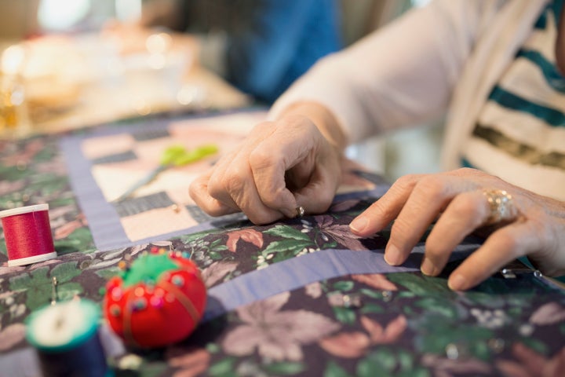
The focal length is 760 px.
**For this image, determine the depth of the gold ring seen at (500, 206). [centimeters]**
46.5 centimeters from the camera.

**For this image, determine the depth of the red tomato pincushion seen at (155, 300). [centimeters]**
41.2 centimeters from the camera.

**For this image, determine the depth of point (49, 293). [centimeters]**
48.6 centimeters from the camera.

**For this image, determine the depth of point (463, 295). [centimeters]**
46.2 centimeters from the camera.

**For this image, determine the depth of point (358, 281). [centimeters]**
47.2 centimeters from the camera.

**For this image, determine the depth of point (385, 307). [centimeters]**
44.8 centimeters from the camera.

